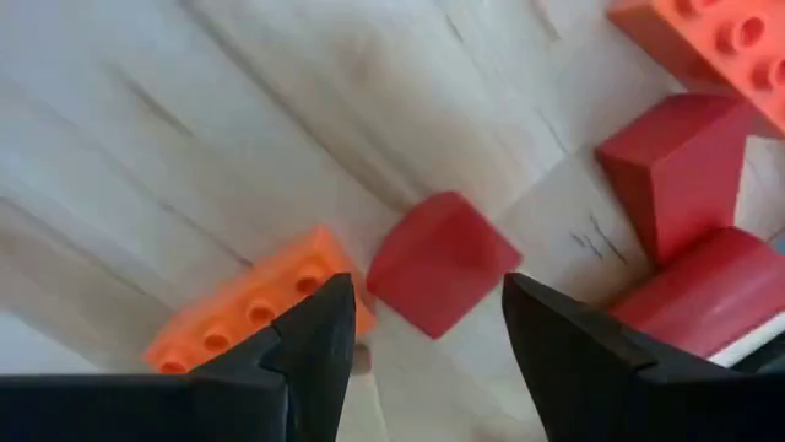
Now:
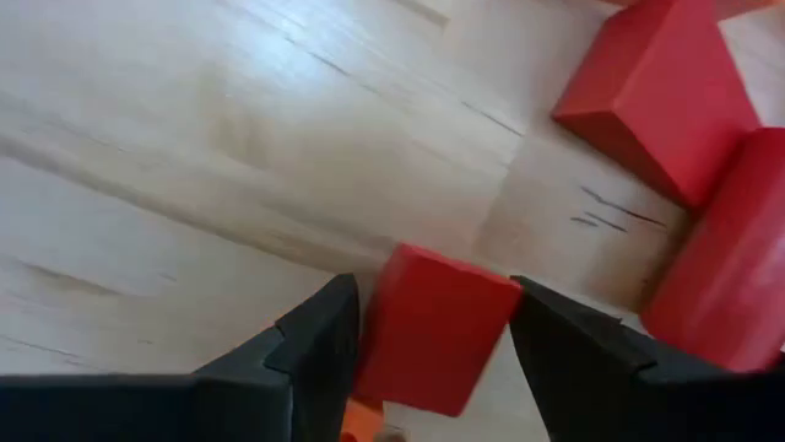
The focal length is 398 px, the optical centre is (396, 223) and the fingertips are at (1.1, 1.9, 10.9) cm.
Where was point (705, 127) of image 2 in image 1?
[698, 209]
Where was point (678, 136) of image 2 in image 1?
[675, 206]
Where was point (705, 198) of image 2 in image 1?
[669, 259]
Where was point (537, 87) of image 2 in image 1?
[593, 122]
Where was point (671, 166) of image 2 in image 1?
[662, 227]
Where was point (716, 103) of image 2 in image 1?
[714, 196]
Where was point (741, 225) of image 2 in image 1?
[684, 289]
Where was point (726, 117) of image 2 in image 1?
[715, 208]
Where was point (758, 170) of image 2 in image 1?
[714, 254]
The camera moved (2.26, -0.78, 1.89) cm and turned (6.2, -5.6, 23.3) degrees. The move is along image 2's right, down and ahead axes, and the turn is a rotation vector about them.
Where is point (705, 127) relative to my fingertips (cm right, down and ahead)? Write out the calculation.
Same point in image 1: (698, 209)
Lens distortion: small
Corrected for the turn = (698, 209) rotated by (-6.2, 5.6, -23.3) degrees = (734, 117)
Parallax in x = 734 − 705 = 29 px
Pixels from centre = 734 − 396 = 338 px
Depth = (focal length × move right − pixels from centre × move ahead) ÷ parallax = (398 × 2.26 − 338 × 1.89) ÷ 29 = (899.48 − 638.82) ÷ 29 = 260.66 ÷ 29 = 9.0 cm
Right of the camera = (x − centre x) × depth ÷ focal length = (705 − 396) × 9.0 ÷ 398 = 7.0 cm
Down from the camera = (y − centre y) × depth ÷ focal length = (127 − 223) × 9.0 ÷ 398 = -2.2 cm
From the fingertips = (right, down, depth) − fingertips = (7.0, -2.2, 9.0) − (1.1, 1.9, 10.9) = (5.9, -4.1, -1.9) cm
Between the fingers? no
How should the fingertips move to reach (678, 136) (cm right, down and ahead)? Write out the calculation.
Same point in image 1: (675, 206)
Lens distortion: small
Corrected for the turn = (675, 206) rotated by (-6.2, 5.6, -23.3) degrees = (708, 124)
Parallax in x = 708 − 678 = 30 px
Pixels from centre = 708 − 396 = 312 px
Depth = (focal length × move right − pixels from centre × move ahead) ÷ parallax = (398 × 2.26 − 312 × 1.89) ÷ 30 = (899.48 − 589.68) ÷ 30 = 309.8 ÷ 30 = 10.3 cm
Right of the camera = (x − centre x) × depth ÷ focal length = (678 − 396) × 10.3 ÷ 398 = 7.3 cm
Down from the camera = (y − centre y) × depth ÷ focal length = (136 − 223) × 10.3 ÷ 398 = -2.3 cm
From the fingertips = (right, down, depth) − fingertips = (7.3, -2.3, 10.3) − (1.1, 1.9, 10.9) = (6.2, -4.2, -0.6) cm
Between the fingers? no
